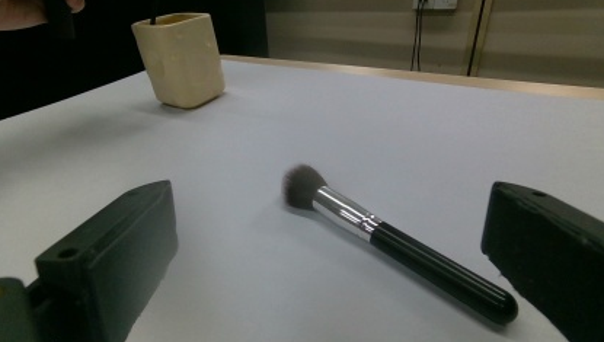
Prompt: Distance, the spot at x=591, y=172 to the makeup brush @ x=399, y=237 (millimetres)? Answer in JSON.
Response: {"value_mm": 179}

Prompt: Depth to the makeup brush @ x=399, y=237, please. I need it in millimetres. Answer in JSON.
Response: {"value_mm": 190}

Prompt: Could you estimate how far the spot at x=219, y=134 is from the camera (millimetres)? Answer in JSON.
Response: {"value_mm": 359}

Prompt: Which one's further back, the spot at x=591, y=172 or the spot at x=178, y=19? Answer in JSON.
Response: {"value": "spot at x=178, y=19"}

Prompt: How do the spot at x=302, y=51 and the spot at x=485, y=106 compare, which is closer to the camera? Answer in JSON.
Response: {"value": "spot at x=485, y=106"}

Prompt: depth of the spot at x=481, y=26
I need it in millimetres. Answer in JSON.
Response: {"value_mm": 1275}

